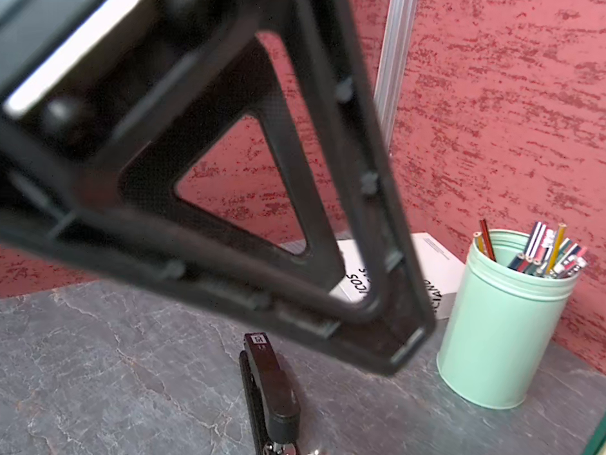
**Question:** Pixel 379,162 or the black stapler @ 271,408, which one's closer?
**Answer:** pixel 379,162

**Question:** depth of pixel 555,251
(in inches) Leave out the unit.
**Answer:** 16.8

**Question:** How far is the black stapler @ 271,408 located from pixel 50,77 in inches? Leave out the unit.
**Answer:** 13.3

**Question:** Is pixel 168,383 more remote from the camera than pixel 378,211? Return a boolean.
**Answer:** true

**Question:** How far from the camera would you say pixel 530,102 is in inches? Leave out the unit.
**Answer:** 23.6

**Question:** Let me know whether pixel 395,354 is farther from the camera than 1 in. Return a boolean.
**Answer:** true

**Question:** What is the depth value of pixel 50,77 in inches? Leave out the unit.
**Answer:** 2.1

